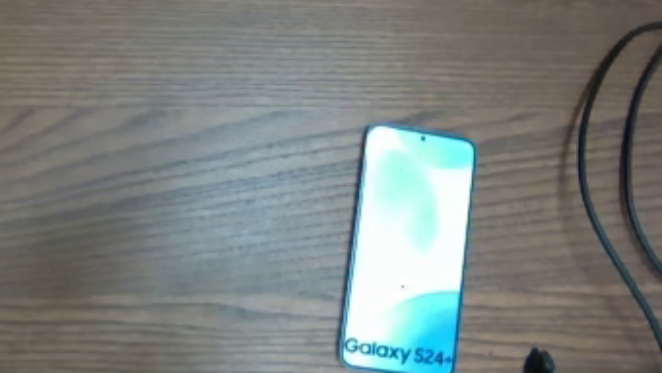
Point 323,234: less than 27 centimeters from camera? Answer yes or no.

No.

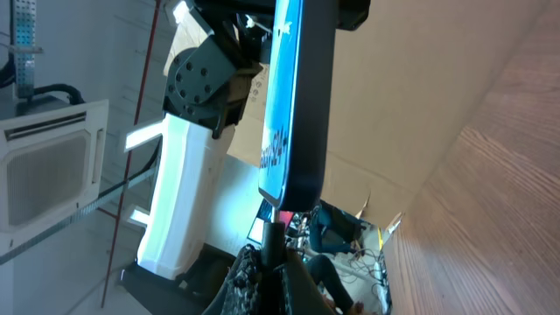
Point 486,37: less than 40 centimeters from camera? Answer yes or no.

No.

